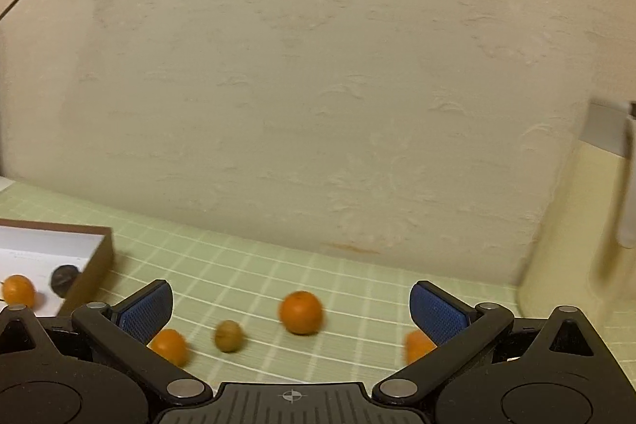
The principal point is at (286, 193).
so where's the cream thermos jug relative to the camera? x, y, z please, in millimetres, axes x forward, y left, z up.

(268, -297, -34)

